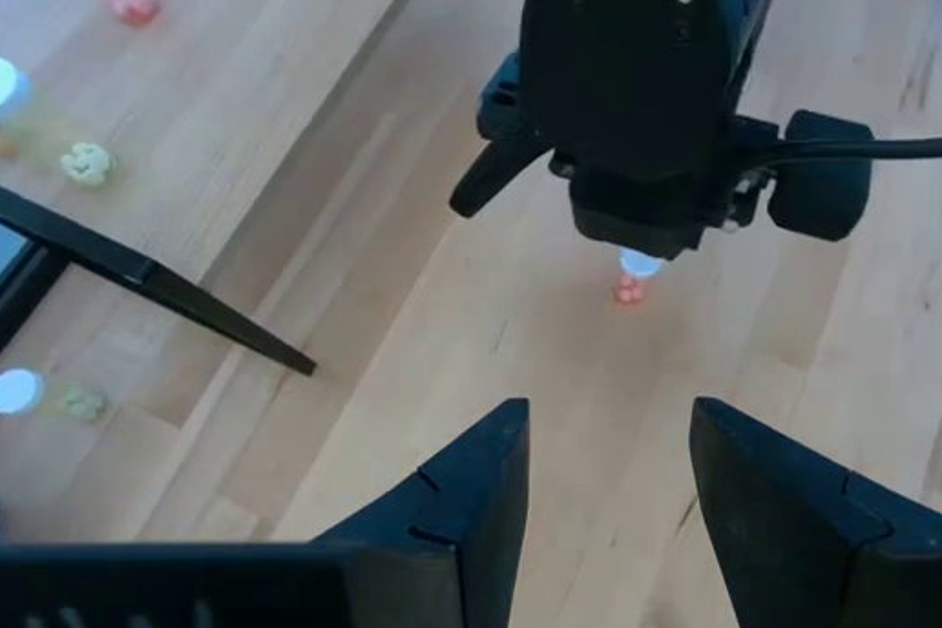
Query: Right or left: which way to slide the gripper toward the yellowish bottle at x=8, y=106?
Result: Left.
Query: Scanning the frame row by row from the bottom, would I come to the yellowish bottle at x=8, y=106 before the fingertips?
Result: No.
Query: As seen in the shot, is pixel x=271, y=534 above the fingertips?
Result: No.
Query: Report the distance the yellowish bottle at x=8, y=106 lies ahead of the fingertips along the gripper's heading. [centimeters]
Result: Approximately 15.6cm.
